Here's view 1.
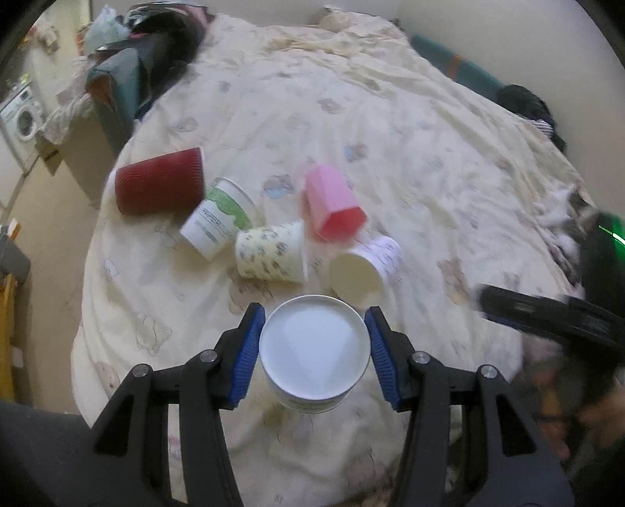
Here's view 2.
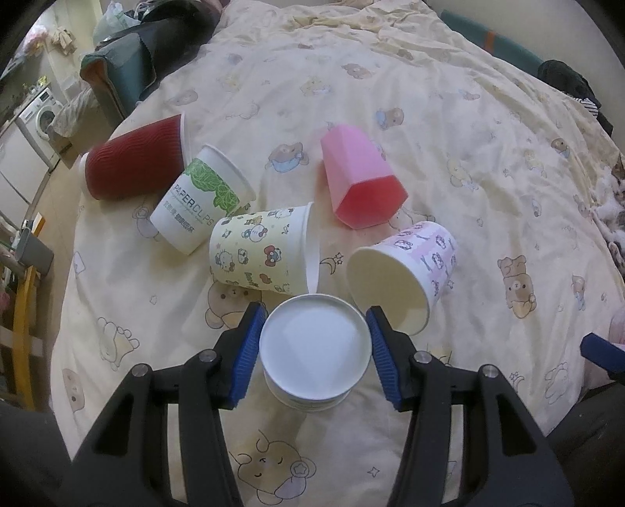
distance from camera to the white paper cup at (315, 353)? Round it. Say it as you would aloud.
nine centimetres
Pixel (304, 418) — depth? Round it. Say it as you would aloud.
fourteen centimetres
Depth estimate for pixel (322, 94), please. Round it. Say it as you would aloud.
thirty-three centimetres
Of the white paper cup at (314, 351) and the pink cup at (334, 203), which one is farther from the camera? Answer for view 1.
the pink cup
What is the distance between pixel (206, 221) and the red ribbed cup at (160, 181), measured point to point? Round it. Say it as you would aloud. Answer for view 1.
eight centimetres
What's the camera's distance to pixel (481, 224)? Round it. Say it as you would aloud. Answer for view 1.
thirty-seven centimetres
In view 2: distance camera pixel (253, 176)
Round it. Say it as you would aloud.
twenty-five centimetres
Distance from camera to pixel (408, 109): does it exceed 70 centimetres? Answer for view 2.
no
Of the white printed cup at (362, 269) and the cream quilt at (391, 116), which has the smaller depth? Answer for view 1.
the white printed cup
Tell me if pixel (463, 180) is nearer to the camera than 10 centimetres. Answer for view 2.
no
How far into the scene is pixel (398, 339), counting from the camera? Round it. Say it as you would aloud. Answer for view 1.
nine centimetres
